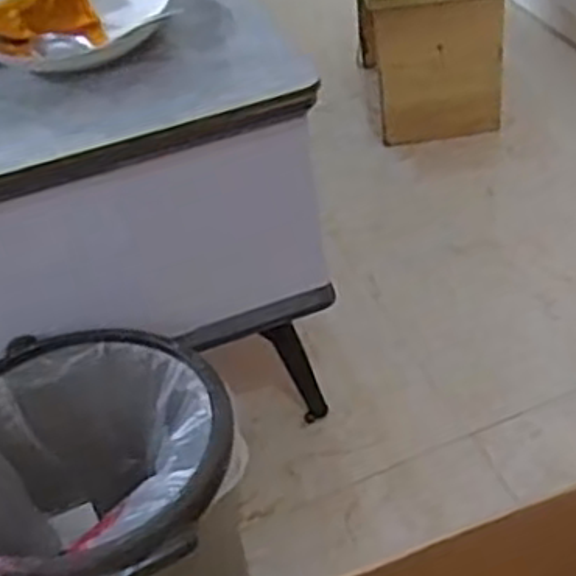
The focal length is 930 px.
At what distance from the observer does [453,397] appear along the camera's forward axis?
1.151 metres

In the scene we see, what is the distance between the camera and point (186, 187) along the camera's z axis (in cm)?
108.0

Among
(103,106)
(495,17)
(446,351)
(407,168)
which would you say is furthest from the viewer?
(407,168)

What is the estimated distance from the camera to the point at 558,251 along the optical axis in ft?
4.397

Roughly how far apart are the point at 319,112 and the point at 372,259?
43.3 cm

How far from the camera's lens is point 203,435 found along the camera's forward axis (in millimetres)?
817

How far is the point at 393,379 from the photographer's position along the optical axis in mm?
1209

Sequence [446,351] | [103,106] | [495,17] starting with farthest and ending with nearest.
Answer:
[495,17] > [446,351] > [103,106]

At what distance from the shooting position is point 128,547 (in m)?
0.750

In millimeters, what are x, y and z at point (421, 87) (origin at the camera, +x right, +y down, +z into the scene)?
(216, -323, 1506)

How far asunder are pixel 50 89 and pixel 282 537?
0.528m

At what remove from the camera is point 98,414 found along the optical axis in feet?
3.047

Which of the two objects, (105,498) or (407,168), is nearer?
(105,498)

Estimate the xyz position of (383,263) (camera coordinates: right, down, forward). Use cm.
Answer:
(13.9, -3.5, 134.0)

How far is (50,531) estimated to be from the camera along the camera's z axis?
90.1 cm

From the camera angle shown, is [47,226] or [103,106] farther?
[47,226]

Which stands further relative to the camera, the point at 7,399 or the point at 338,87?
the point at 338,87

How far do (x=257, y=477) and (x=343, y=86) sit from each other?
2.880ft

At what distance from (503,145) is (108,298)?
768 millimetres

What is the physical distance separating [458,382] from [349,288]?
24.7 centimetres

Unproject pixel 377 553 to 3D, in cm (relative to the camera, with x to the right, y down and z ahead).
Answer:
(10.0, 29.6, 102.2)

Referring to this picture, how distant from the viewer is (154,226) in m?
1.090

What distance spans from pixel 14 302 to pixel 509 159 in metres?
0.853
